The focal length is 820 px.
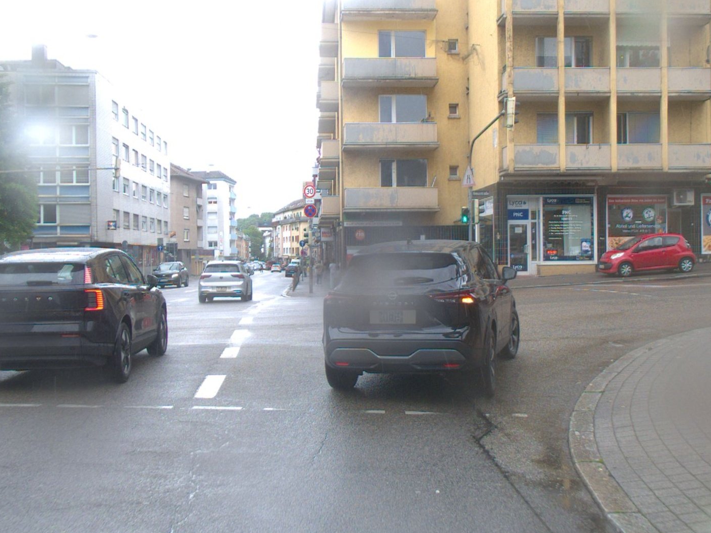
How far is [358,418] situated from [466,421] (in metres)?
1.03

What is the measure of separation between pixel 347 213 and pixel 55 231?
99.6 feet

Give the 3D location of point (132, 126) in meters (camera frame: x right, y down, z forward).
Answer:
(-20.06, -11.96, 72.89)

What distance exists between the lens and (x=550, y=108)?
33.7 m

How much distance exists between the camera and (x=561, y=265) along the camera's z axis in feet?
112

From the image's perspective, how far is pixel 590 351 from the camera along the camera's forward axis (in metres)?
11.6

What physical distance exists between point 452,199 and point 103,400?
3239 centimetres

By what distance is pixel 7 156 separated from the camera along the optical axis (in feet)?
144

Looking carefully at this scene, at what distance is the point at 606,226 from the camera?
1350 inches

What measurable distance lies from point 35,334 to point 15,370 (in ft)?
1.50

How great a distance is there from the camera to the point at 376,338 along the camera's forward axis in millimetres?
8154

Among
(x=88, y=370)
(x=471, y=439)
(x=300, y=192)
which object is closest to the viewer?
(x=471, y=439)

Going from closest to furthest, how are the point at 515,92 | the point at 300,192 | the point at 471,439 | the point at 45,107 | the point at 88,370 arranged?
the point at 471,439 → the point at 88,370 → the point at 515,92 → the point at 300,192 → the point at 45,107

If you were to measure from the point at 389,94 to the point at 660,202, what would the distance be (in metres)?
13.2

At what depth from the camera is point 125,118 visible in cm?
7112

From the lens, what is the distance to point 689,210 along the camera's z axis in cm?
3481

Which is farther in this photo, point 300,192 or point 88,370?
point 300,192

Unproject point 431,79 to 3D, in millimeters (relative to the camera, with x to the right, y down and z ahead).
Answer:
(3543, -8330, 38328)

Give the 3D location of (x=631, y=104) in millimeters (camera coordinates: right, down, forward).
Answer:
(11333, -6334, 33940)

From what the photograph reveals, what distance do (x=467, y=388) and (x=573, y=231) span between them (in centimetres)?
2732

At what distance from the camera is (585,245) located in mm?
34313

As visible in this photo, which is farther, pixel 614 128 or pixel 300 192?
pixel 300 192

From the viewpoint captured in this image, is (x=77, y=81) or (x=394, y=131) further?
(x=77, y=81)
